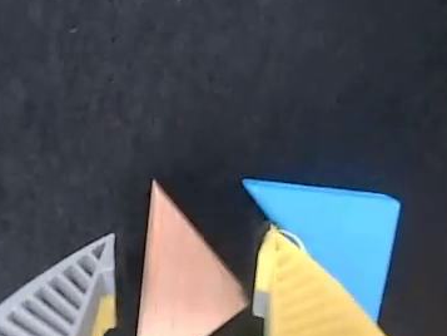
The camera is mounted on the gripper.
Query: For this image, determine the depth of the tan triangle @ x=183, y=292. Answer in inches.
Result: 4.7
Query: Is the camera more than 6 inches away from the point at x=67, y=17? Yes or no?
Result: no
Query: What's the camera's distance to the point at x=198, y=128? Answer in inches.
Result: 4.8
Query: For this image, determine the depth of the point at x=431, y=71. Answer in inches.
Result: 5.0
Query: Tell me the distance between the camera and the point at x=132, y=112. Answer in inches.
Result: 4.7
